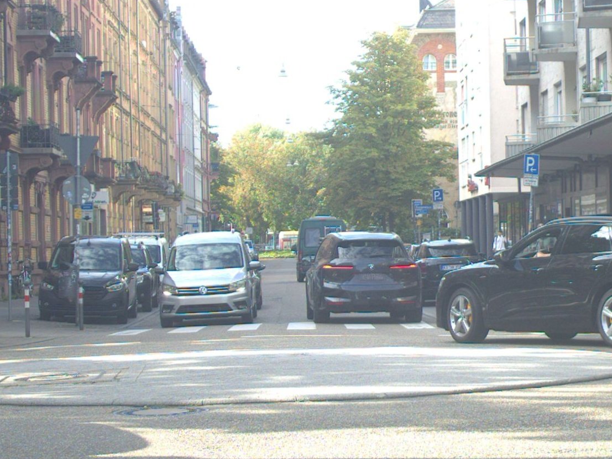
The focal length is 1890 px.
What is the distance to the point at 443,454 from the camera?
12.4 meters

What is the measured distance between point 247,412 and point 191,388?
5.59ft

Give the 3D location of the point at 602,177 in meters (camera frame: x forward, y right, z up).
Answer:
(52.97, 8.31, 1.46)

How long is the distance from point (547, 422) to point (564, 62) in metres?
43.6

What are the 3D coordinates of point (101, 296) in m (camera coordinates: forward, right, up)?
(38.34, -4.13, -1.34)

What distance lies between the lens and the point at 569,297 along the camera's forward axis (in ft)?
77.2

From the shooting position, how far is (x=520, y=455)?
1236 cm

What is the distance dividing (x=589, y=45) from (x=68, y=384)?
37.1 metres

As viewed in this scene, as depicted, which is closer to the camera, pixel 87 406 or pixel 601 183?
pixel 87 406

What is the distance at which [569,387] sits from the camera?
16.7 meters

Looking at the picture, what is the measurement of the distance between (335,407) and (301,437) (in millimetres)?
2079

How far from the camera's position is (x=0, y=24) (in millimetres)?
50470

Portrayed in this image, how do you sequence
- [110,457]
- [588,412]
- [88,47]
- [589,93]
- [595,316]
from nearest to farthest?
[110,457] → [588,412] → [595,316] → [589,93] → [88,47]

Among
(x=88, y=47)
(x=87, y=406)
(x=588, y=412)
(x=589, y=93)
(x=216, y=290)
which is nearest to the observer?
(x=588, y=412)

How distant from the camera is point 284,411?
15.2m

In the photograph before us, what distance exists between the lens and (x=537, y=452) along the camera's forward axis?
12305 millimetres

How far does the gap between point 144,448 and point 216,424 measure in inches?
59.9

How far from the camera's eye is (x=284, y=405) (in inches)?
619

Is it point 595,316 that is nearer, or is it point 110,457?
point 110,457

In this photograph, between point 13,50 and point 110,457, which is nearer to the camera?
point 110,457

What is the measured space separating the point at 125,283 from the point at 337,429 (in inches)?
990

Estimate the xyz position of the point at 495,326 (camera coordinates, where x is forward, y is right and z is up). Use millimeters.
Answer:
(24596, 2472, -1257)

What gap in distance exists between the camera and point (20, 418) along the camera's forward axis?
15175mm
